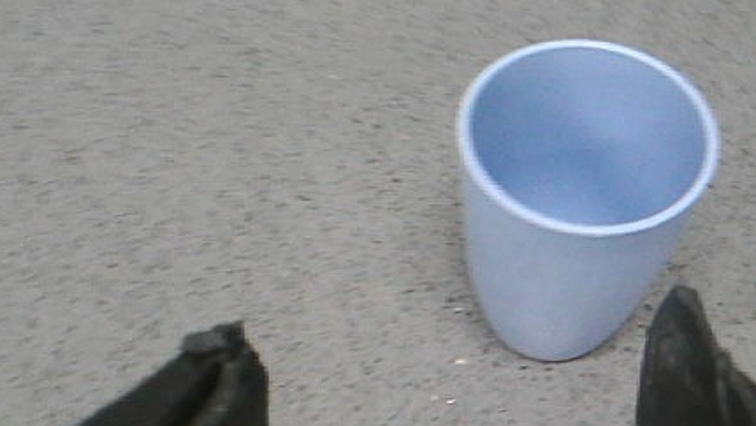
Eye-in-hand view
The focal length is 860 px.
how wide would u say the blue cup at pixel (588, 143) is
7.3 cm.
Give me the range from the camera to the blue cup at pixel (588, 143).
31.4 cm.
